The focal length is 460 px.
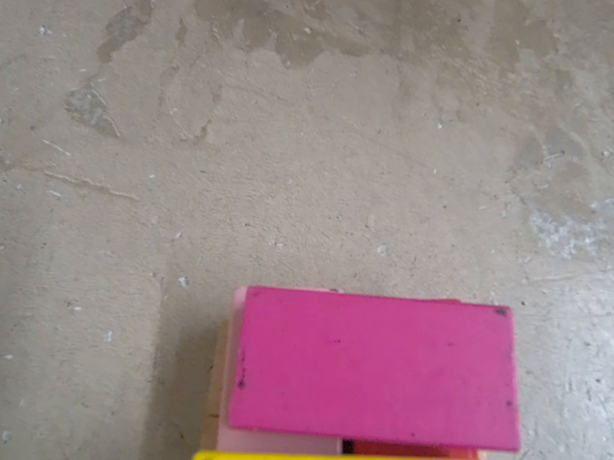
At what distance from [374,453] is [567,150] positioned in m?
0.128

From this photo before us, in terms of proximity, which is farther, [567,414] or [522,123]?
[522,123]

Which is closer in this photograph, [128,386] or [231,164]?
[128,386]

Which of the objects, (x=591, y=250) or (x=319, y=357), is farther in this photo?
(x=591, y=250)

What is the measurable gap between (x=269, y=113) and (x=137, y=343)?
0.293 ft

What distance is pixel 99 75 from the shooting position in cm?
18.8

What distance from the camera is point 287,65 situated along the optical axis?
0.185 m

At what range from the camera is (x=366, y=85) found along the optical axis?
0.589ft

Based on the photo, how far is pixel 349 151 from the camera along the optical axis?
16.9 centimetres

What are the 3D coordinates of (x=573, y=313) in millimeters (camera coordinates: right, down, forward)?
(86, 25, 142)

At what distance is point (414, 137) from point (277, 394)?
0.355ft

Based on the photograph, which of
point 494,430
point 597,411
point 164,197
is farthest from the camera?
point 164,197

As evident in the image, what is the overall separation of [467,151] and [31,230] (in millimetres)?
155

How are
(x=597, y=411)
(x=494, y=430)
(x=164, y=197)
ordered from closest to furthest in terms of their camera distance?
(x=494, y=430) < (x=597, y=411) < (x=164, y=197)

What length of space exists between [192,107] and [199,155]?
20mm

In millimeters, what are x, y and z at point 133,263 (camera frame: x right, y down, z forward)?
(-57, 11, 157)

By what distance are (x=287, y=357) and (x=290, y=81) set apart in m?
0.115

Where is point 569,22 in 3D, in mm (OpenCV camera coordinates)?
(109, -80, 187)

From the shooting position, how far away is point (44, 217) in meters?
0.166

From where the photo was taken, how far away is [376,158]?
6.58 inches

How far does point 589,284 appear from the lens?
0.476 feet

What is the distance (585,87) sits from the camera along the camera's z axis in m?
0.174

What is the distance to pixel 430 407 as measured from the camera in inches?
3.66
